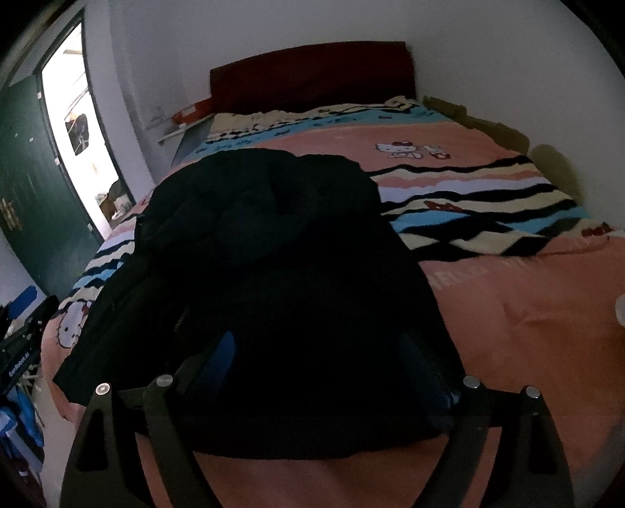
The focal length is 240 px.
Q: Estimate the distance between the camera and point <240, 84>. Round it.
A: 51 in
Q: Estimate the distance between the camera and point <227, 173>. Round it.
A: 13 in
Q: Estimate the distance between the camera and point <193, 210>. Round it.
A: 11 in
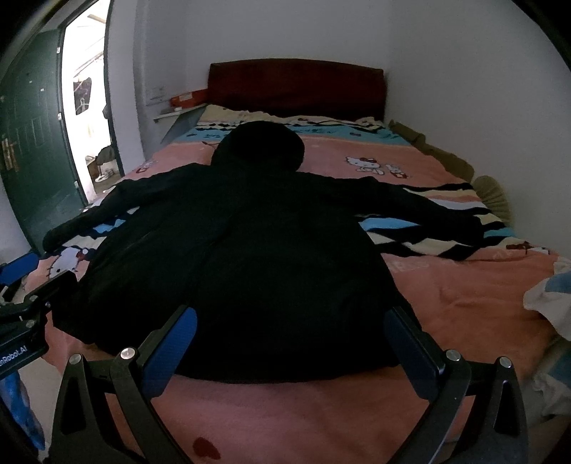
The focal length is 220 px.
Q: Estimate the distance between the camera and point <157, 295>. Round it.
A: 8 in
Q: Estimate the distance between the camera and point <467, 190>. Round it.
A: 23 in
Q: Estimate the distance between the camera and point <423, 154>. Round it.
A: 37 in
